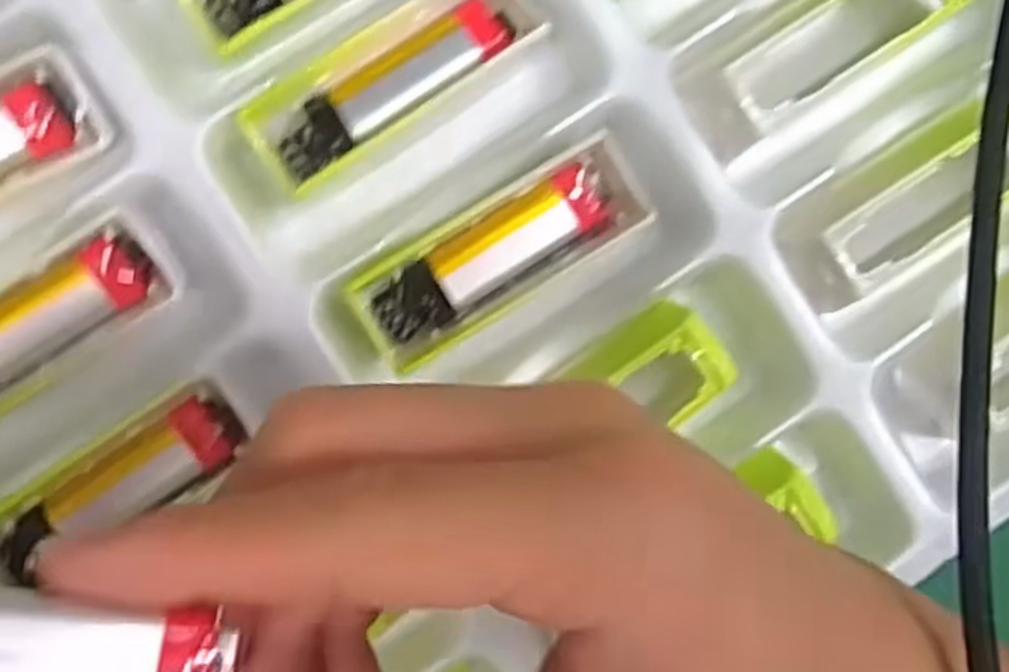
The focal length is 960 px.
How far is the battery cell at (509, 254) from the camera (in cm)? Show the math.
Edge pixels: (376, 329), (607, 186)
True span ~ 7.3 cm
Span in pixels = sqrt((607 - 376)**2 + (329 - 186)**2) = 272 px
Depth = focal length * true span / span in pixels = 960 * 7.3 / 272 = 25.8 cm
